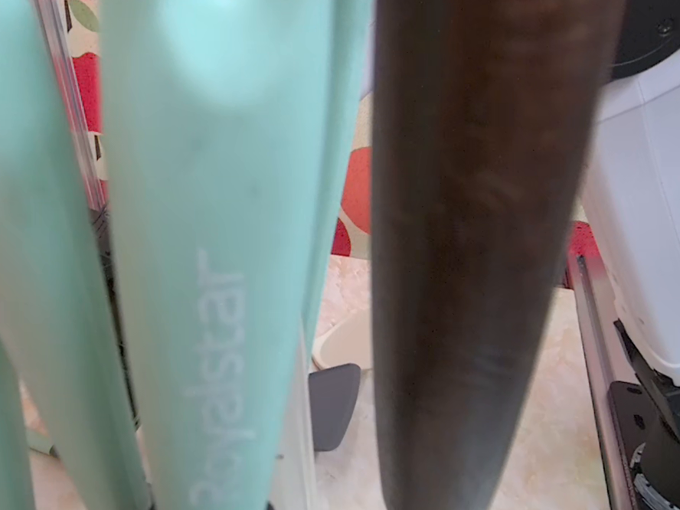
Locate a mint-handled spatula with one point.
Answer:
[208, 262]

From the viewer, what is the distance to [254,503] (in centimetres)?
6.9

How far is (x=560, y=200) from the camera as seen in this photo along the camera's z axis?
6.3 cm

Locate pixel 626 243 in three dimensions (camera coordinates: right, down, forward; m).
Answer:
(0.134, -0.006, 0.296)

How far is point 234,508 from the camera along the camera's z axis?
0.067 metres

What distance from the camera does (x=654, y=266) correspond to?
11.92 inches

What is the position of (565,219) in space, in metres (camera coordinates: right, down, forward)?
(0.024, -0.004, 0.065)

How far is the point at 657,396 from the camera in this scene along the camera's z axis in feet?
1.194

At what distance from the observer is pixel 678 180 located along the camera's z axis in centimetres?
27.7

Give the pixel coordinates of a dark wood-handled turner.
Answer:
[486,181]

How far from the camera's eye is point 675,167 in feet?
0.896

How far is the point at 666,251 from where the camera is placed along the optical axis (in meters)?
0.297
